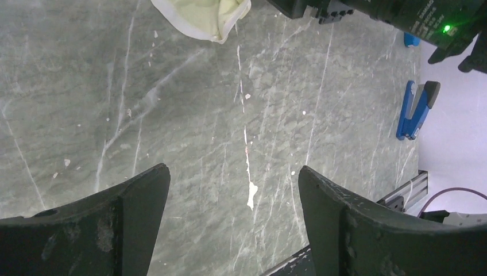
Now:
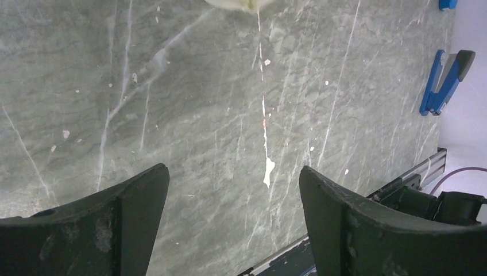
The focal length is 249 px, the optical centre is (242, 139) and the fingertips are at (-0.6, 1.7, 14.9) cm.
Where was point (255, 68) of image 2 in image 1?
[237, 101]
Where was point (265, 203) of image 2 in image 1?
[249, 225]
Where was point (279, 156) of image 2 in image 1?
[262, 180]
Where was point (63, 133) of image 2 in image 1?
[64, 161]
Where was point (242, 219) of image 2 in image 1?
[228, 240]
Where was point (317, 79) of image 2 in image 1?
[295, 109]
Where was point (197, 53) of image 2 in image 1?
[185, 90]
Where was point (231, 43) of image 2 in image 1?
[214, 81]
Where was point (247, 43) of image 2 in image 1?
[229, 81]
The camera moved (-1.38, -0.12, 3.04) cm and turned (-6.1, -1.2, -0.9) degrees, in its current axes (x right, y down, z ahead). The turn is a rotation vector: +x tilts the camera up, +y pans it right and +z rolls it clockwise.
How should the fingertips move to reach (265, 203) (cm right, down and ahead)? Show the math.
Match in image 1: (249, 225)
Lens distortion: small
Corrected for the turn = (249, 225) rotated by (6.1, 1.2, 0.9) degrees = (253, 196)
Parallax in x = 253 - 265 = -12 px
Pixels from centre = 253 - 242 = 11 px
Depth = (focal length · move right - pixels from centre · move ahead) / parallax = (249 · (-1.38) - 11 · 3.04) / (-12) = (-343.62 - 33.44) / (-12) = -377.06 / (-12) = 31.4 cm
Right of the camera = (x - centre x) · depth / focal length = (265 - 242) · 31.4 / 249 = 2.9 cm
Down from the camera = (y - centre y) · depth / focal length = (203 - 139) · 31.4 / 249 = 8.1 cm
Offset = (right, down, depth) - fingertips = (2.9, 8.1, 31.4) - (-0.6, 1.7, 14.9) = (3.5, 6.4, 16.5) cm
Between the fingers? no
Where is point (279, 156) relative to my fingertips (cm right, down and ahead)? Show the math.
Match in image 1: (262, 180)
Lens distortion: small, but the point shifts too little to triangulate reliably
Depth ≈ 32.0 cm
Right of the camera = (x - centre x) · depth / focal length = (279 - 242) · 32.0 / 249 = 4.8 cm
Down from the camera = (y - centre y) · depth / focal length = (156 - 139) · 32.0 / 249 = 2.2 cm
Offset = (right, down, depth) - fingertips = (4.8, 2.2, 32.0) - (-0.6, 1.7, 14.9) = (5.4, 0.5, 17.1) cm
Between the fingers? no
